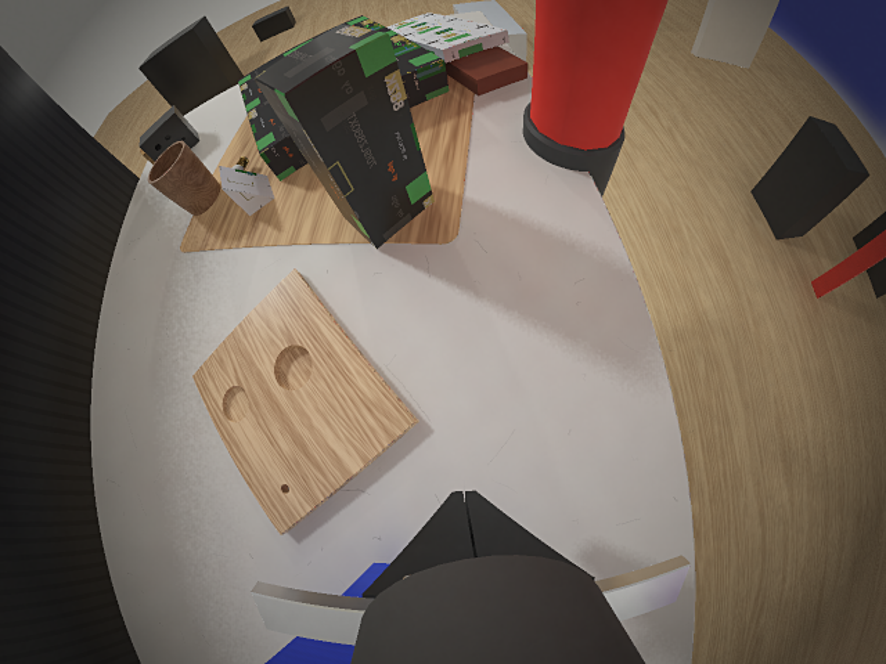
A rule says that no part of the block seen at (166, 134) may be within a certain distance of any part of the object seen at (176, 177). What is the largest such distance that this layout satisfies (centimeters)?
12

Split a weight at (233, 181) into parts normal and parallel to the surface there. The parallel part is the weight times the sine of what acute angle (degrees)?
56

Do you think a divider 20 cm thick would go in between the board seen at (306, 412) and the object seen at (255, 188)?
No

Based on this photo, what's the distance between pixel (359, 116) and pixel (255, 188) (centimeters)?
18

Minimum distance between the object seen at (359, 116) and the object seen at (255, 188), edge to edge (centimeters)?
9

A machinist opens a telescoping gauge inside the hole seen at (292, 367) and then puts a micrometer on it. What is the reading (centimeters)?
3

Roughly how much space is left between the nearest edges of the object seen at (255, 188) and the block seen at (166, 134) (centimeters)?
20

